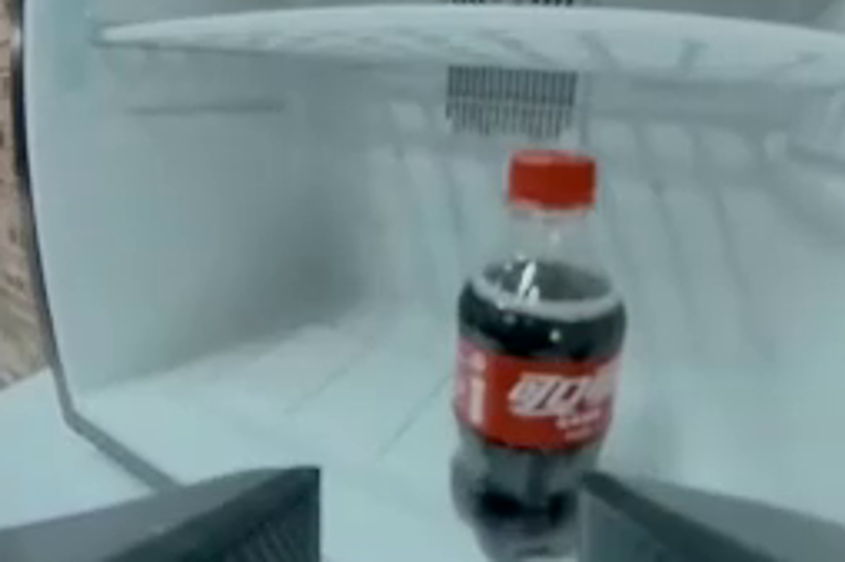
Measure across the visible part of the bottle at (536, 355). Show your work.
Real span ≈ 5.3 cm
Edges: (456, 350), (616, 361)
Apparent span = √((616 − 456)² + (361 − 350)²) = 160 px
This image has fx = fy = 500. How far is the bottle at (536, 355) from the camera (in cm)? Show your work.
Distance from the camera = focal length × real span / apparent span = 500 × 5.3 / 160 = 16.6 cm
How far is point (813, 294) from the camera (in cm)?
18.2
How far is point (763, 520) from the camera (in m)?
0.064
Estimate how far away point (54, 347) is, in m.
0.250
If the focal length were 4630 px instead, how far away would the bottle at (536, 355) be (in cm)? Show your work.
Distance from the camera = focal length × real span / apparent span = 4630 × 5.3 / 160 = 153.4 cm
